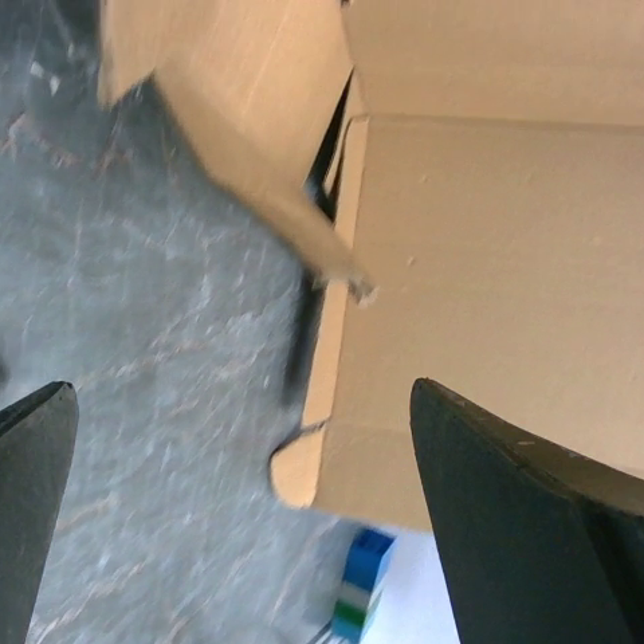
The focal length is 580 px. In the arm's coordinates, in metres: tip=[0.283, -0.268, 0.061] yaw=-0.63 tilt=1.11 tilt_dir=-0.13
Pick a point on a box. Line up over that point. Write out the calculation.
Box: pixel (564, 238)
Spot straight below the gripper: (84, 348)
Error right in the image ≈ 0.228 m
Error up in the image ≈ -0.008 m, ignoring height (the point only appears above the landing spot because of the viewpoint)
Image right, in the arm's axes = (cos(yaw), sin(yaw)) = (cos(-0.63), sin(-0.63)) = (0.808, -0.589)
Image up, in the arm's axes = (-sin(yaw), cos(yaw)) = (0.589, 0.808)
Move = error right * image right + error up * image up = 0.228 * (0.808, -0.589) + (-0.008) * (0.589, 0.808) = (0.180, -0.141) m
Goal = tip + move = (0.283, -0.268) + (0.180, -0.141) = (0.463, -0.409) m
Distance to move = sqrt(0.180^2 + (-0.141)^2) = 0.229 m
Lined up before the move (within 0.02 m)? 0.229 >= 0.02, so no
